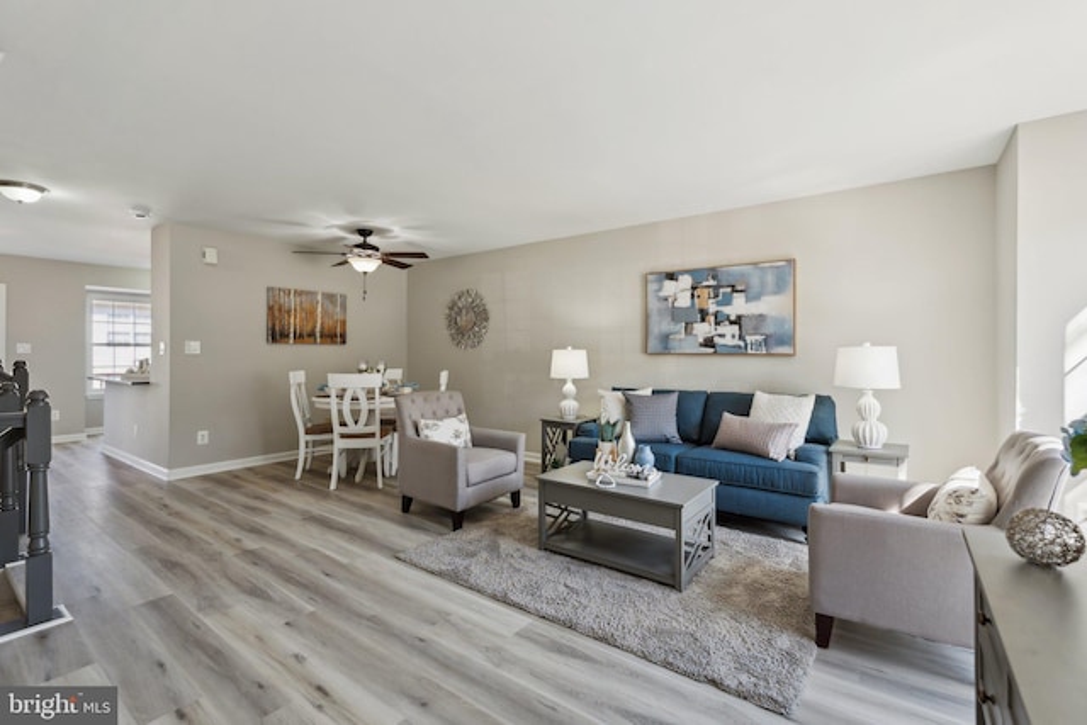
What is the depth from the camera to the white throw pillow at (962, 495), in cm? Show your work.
Edges: (928, 507), (997, 507)
Physical span across the view ≈ 26.6 cm
Apparent span = 997 - 928 = 69 px
Focal length ≈ 510 px
Depth = focal length · physical span / apparent span = 510 · 26.6 / 69 = 196.6 cm
